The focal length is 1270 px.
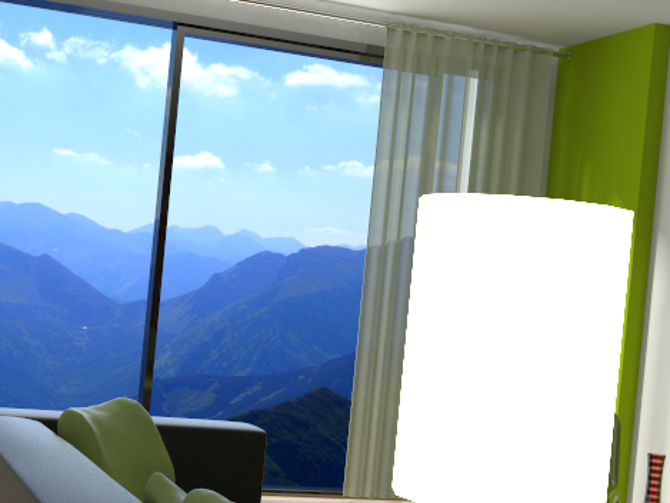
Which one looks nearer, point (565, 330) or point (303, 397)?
point (565, 330)

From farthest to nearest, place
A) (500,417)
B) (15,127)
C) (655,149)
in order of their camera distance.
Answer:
(15,127) → (655,149) → (500,417)

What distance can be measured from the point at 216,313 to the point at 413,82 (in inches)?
249

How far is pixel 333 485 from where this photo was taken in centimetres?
1281

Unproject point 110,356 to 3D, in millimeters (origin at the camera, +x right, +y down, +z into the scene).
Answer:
(-2261, 1058, 12639)

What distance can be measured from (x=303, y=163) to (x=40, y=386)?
11.4 ft

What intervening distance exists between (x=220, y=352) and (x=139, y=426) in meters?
8.90

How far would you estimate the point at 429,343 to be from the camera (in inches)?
64.0

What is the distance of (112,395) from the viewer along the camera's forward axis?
12.6 m

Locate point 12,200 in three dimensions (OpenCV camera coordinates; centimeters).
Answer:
(-317, -50, 1230)

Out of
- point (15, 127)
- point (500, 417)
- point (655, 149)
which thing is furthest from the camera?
point (15, 127)

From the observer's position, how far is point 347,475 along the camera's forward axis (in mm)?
6827

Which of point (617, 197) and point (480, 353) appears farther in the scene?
point (617, 197)

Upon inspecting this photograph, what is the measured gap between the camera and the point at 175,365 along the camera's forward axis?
1279 cm

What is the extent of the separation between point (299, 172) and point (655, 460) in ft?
31.5

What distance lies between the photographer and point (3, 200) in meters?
12.3

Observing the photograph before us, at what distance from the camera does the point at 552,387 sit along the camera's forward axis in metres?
1.56

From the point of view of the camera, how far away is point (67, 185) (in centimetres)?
1251

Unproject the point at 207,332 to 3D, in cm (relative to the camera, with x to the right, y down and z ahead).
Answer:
(-130, 82, 1285)

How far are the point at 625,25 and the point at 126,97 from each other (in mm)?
7015

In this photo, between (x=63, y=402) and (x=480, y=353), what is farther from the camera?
(x=63, y=402)

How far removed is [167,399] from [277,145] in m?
2.82

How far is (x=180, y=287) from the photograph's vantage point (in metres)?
12.8
